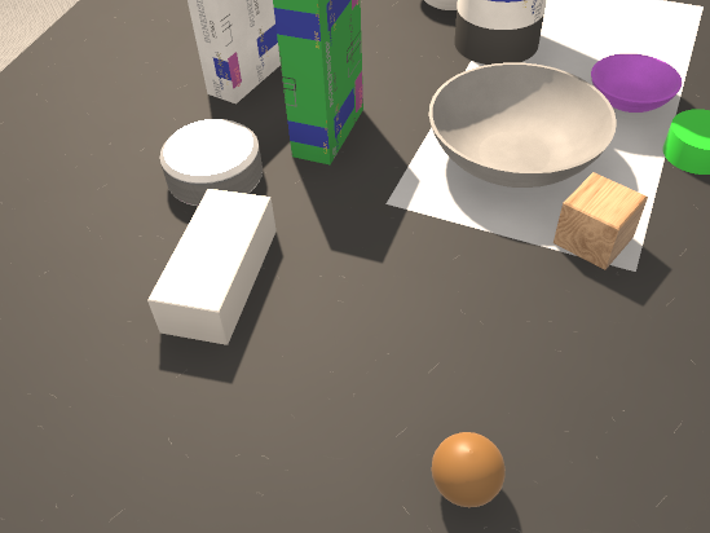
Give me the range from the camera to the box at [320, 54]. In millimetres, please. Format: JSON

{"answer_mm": 569}

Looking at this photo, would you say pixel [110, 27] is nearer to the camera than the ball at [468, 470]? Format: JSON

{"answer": false}

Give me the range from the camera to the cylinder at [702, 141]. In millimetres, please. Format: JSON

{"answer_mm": 614}

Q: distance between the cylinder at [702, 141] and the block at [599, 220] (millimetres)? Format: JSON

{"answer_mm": 157}

